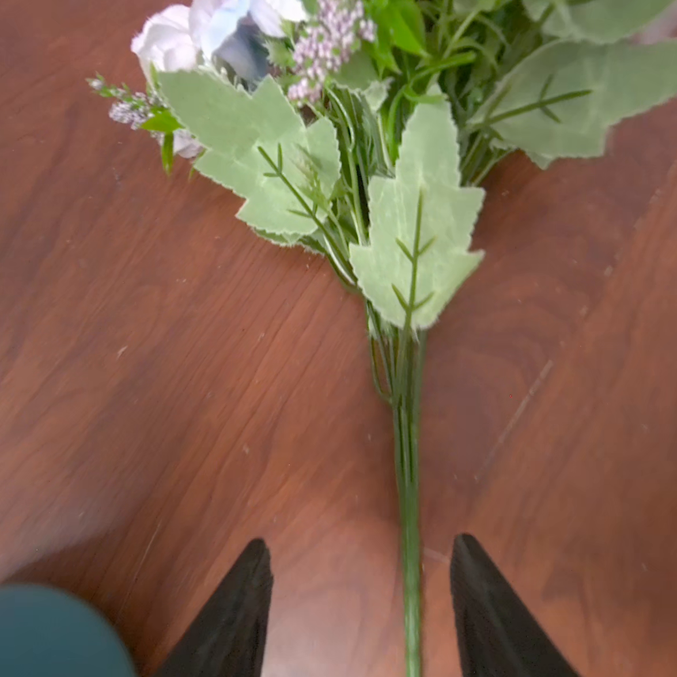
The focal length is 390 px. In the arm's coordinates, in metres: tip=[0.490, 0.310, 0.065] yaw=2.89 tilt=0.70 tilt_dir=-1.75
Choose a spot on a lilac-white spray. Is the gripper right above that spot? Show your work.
Lilac-white spray: at (408, 419)
Where the gripper would land: (375, 519)
Gap right in the picture ≈ 0.013 m
Gap up in the picture ≈ 0.034 m
Picture right, in the arm's axes = (cos(yaw), sin(yaw)) = (cos(2.89), sin(2.89)) = (-0.969, 0.249)
Picture up, in the arm's axes = (-sin(yaw), cos(yaw)) = (-0.249, -0.969)
Move = gap right * picture right + gap up * picture up = 0.013 * (-0.969, 0.249) + 0.034 * (-0.249, -0.969) = (-0.021, -0.030) m
Target = tip + move = (0.490, 0.310) + (-0.021, -0.030) = (0.469, 0.280) m
Distance to move = sqrt((-0.021)^2 + (-0.030)^2) = 0.037 m
Lined up (within 0.02 m)? 0.037 >= 0.02, so no
